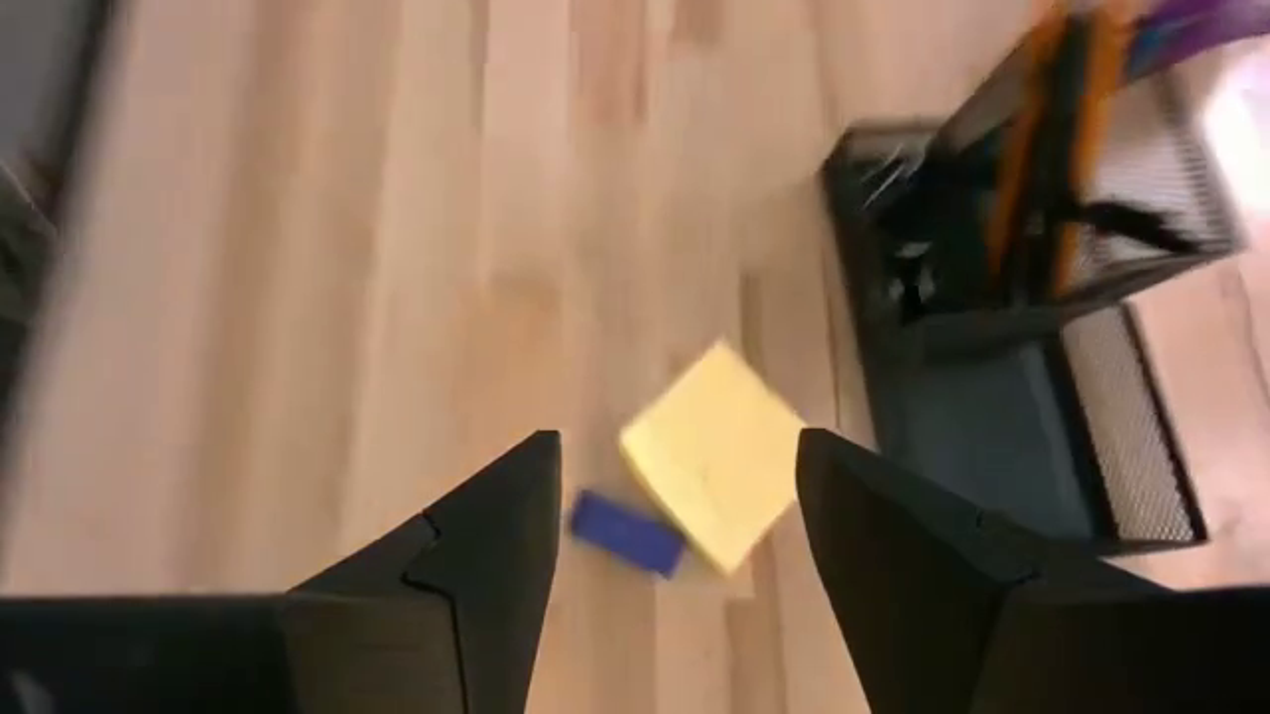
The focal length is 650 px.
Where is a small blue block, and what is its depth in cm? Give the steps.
Position in the image: (606, 524)
Edges: (575, 508), (678, 559)
Apparent size = sqrt((678 - 575)**2 + (559 - 508)**2) = 115 px
Real size ~ 4.9 cm
Distance = focal length * real size / apparent size = 650 * 4.9 / 115 = 27.7 cm
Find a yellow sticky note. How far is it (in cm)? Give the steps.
Position in the image: (711, 437)
Edges: (664, 395), (779, 515)
Apparent size = sqrt((779 - 664)**2 + (515 - 395)**2) = 166 px
Real size ~ 7.5 cm
Distance = focal length * real size / apparent size = 650 * 7.5 / 166 = 29.4 cm
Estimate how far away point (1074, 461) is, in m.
0.306
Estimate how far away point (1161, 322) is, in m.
0.333
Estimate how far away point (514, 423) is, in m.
0.293
